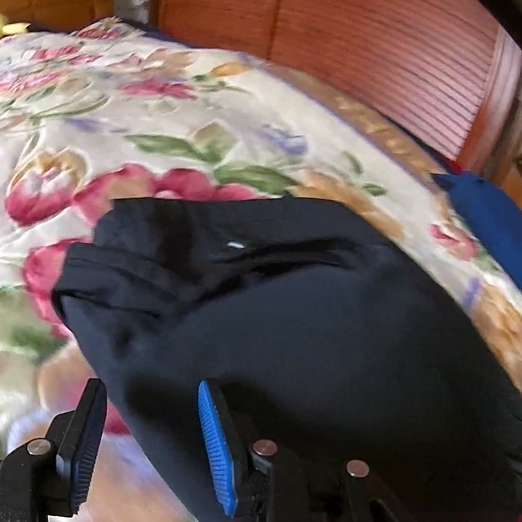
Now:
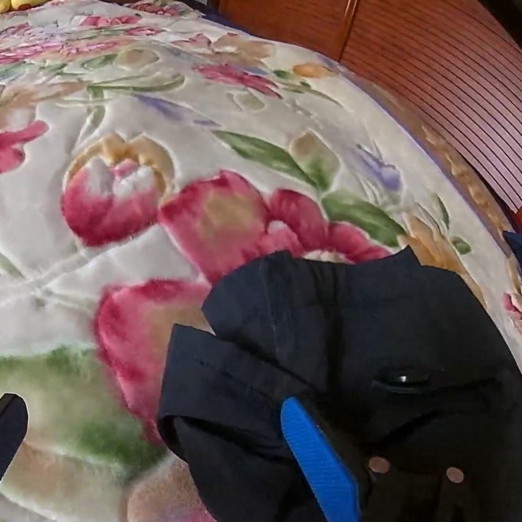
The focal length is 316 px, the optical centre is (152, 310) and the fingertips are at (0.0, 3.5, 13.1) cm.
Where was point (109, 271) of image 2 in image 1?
[35, 239]
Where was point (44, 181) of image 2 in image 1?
out of view
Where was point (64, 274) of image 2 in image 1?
[5, 245]
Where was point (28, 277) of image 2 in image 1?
out of view
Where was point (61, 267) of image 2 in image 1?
[3, 241]
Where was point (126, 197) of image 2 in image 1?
[49, 193]
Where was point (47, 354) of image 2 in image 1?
out of view
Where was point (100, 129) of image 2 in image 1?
[36, 148]
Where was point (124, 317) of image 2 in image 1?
[42, 264]
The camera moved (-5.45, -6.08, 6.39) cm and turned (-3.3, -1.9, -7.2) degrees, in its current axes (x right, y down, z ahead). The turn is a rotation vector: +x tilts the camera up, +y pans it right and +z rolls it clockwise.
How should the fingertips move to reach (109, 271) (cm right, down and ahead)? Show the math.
Same point in image 1: (35, 239)
Lens distortion: too large to triangulate
Depth ~ 17.3 cm
Right of the camera = (x - centre x) * depth / focal length = (109 - 152) * 17.3 / 316 = -2.4 cm
Down from the camera = (y - centre y) * depth / focal length = (271 - 310) * 17.3 / 316 = -2.1 cm
Offset = (right, down, depth) - fingertips = (-2.4, -2.1, 17.3) - (0.0, 3.5, 13.1) = (-2.4, -5.6, 4.2) cm
Is that point where the fingertips would close? no
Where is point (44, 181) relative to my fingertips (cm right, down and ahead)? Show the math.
Same point in image 1: out of view, so can't triangulate
Depth ~ 21.0 cm
Right of the camera ~ -8.0 cm
Down from the camera ~ -9.6 cm
Offset = (right, down, depth) - fingertips = (-8.0, -9.6, 21.0) - (0.0, 3.5, 13.1) = (-8.0, -13.1, 7.9) cm
Is that point where the fingertips would close? no
